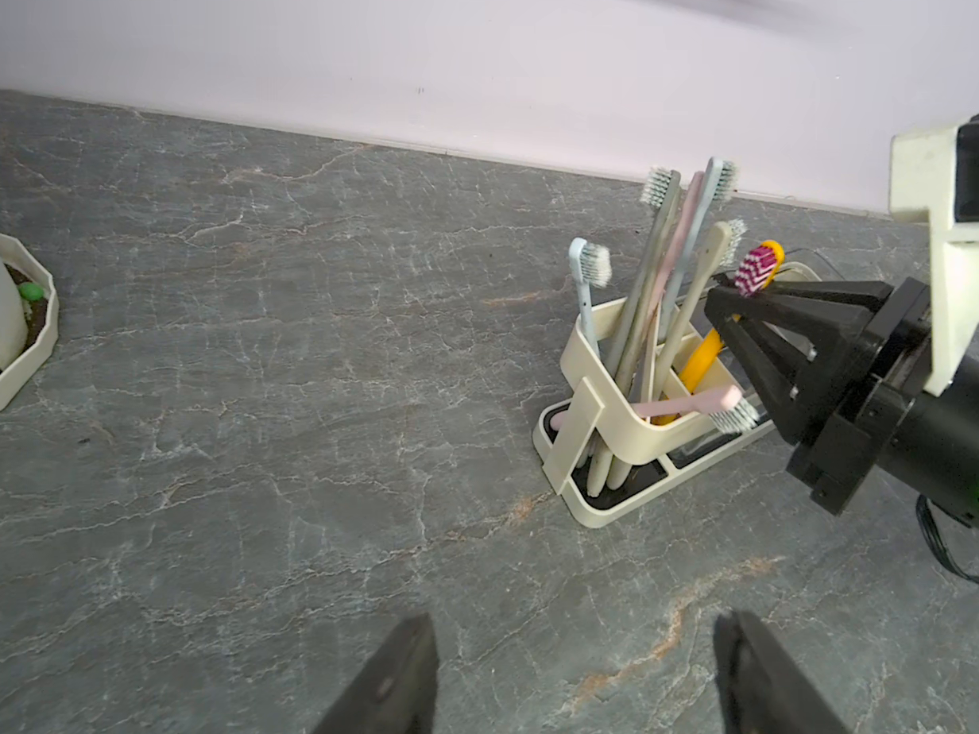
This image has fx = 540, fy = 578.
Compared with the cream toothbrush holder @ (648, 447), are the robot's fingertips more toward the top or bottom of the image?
The robot's fingertips are nearer the bottom of the image than the cream toothbrush holder @ (648, 447).
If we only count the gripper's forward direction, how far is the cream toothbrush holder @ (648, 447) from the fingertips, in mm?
163 millimetres in the pointing direction.
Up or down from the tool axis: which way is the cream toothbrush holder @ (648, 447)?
It's down.
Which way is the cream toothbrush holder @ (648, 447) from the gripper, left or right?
Right.
